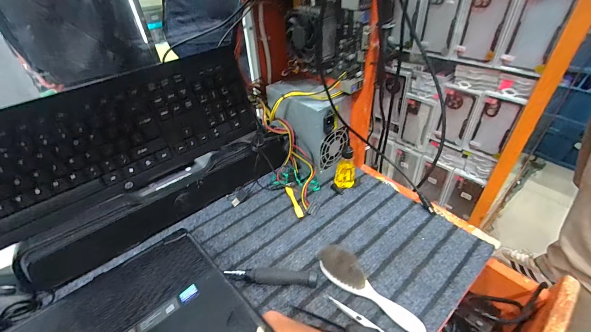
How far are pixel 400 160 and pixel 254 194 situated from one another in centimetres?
75.7

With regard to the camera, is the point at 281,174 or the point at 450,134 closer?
the point at 281,174

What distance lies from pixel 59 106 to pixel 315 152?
1.195 ft

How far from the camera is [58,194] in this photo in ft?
1.158

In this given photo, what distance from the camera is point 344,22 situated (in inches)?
16.54

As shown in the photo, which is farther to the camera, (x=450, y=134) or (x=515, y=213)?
(x=515, y=213)

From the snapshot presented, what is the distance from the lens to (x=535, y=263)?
1.050 meters

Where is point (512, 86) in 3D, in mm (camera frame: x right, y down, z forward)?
(542, -198, 687)

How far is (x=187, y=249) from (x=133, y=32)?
127.7cm

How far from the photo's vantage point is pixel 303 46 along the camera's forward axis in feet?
1.423

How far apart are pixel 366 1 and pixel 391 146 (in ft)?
2.550

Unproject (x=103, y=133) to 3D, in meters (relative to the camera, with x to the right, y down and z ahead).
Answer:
(-0.255, -0.043, 0.366)

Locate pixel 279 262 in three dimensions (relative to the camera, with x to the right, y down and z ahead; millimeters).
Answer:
(-24, 140, 400)

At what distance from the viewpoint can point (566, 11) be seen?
0.549 m

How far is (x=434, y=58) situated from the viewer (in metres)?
0.793

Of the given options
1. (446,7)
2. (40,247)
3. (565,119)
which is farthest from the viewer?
(565,119)

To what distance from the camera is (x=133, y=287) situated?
32.7 cm

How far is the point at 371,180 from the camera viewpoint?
52.3cm

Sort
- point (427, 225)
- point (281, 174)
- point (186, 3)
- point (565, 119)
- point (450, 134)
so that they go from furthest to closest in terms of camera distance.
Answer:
point (565, 119) → point (186, 3) → point (450, 134) → point (281, 174) → point (427, 225)

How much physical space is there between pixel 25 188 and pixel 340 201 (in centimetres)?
43.4

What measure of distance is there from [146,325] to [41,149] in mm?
247

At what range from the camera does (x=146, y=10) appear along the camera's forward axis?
7.296ft

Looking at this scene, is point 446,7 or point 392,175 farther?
point 392,175
